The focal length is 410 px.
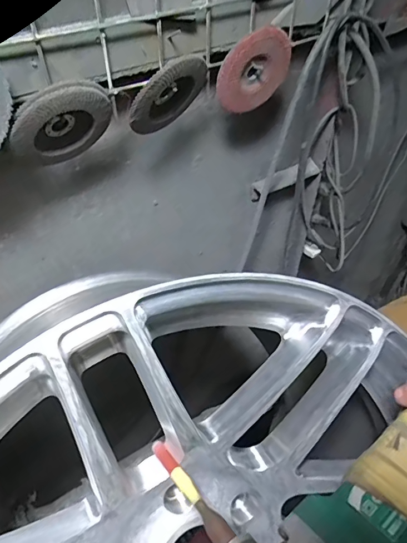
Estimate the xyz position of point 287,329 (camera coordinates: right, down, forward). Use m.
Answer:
(0.070, 0.048, 0.337)

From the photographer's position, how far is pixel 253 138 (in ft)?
1.852

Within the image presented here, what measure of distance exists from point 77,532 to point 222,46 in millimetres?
446

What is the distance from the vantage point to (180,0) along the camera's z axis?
36.5 cm

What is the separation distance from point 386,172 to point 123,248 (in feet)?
1.965

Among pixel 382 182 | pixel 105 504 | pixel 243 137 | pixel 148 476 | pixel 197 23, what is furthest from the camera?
pixel 382 182

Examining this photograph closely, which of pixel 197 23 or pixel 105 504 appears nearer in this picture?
pixel 105 504

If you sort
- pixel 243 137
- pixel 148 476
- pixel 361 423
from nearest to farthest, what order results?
pixel 148 476, pixel 361 423, pixel 243 137

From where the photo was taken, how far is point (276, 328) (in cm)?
33.9

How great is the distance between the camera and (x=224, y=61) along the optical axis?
1.325 ft

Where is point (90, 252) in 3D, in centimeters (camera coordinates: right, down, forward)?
(-15.1, -2.6, 54.3)

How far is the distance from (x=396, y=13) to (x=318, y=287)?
1.617 ft

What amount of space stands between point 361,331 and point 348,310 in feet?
0.085

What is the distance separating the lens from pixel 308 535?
0.740ft

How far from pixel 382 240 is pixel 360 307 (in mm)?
976

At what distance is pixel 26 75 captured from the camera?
330 mm

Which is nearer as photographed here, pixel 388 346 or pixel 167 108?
pixel 388 346

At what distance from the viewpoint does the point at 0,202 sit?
42.8 centimetres

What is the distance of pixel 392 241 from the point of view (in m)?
1.199

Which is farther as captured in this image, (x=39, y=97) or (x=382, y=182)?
(x=382, y=182)

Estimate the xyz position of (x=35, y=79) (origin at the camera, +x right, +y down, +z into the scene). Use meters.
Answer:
(-0.139, -0.159, 0.336)

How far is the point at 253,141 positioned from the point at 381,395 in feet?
1.201

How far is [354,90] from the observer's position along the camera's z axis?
60.6 centimetres
